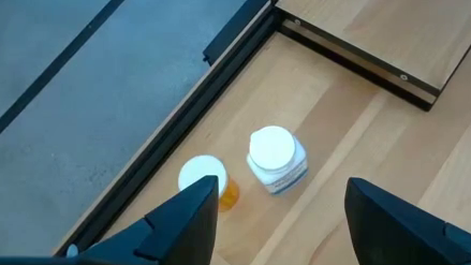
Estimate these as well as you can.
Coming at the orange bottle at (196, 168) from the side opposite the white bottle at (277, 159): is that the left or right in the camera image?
Left
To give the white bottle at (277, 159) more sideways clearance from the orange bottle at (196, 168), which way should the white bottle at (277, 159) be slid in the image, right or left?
Right
